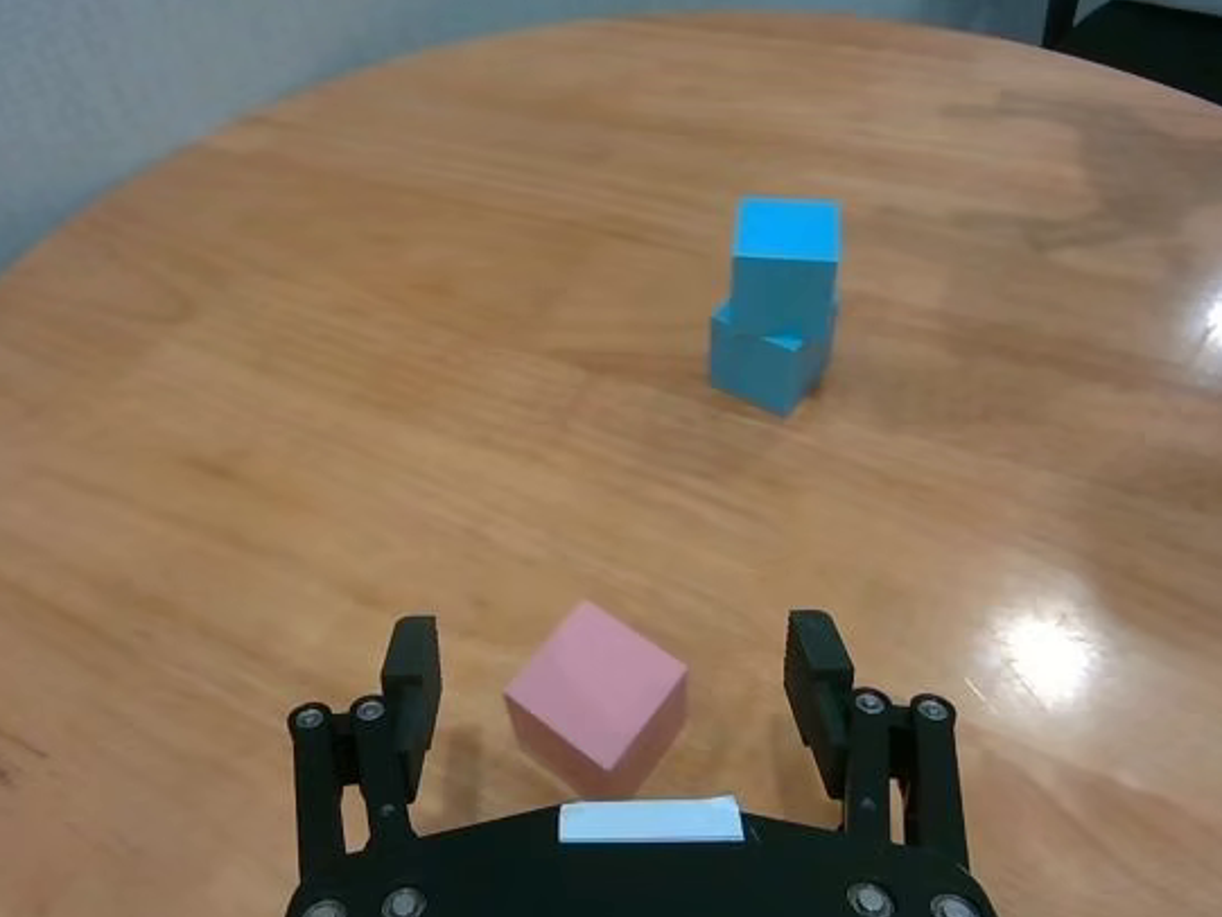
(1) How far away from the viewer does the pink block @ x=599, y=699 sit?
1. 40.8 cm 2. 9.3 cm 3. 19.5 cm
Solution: 3
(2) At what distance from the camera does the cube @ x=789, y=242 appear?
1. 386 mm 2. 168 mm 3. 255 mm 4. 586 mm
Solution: 3
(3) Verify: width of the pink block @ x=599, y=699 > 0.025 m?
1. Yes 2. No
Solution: 1
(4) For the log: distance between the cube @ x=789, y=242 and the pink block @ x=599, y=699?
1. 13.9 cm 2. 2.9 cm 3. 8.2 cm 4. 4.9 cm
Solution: 1
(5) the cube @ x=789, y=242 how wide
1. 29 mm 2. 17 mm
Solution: 1
